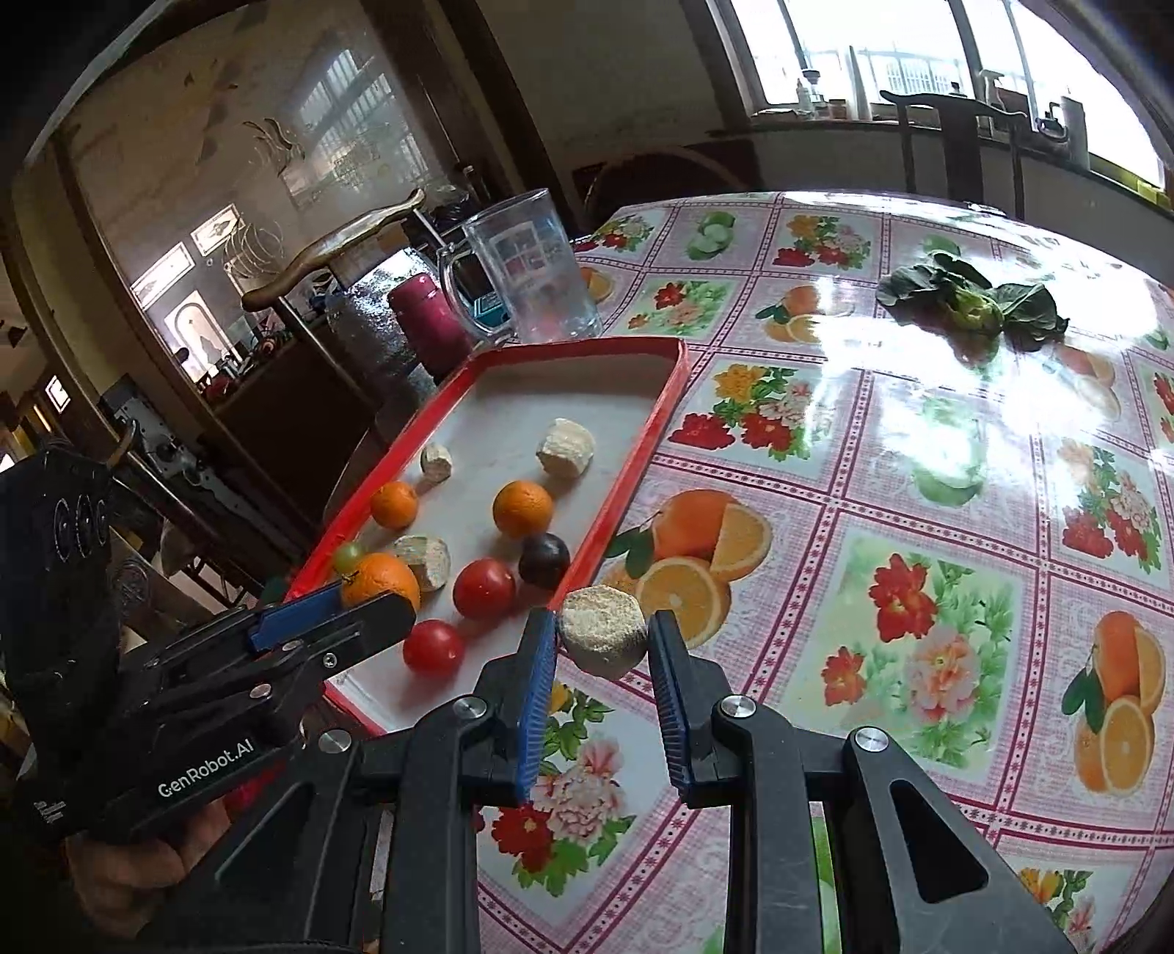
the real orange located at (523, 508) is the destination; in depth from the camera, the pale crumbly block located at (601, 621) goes farther
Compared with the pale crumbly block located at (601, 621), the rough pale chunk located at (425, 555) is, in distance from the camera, farther.
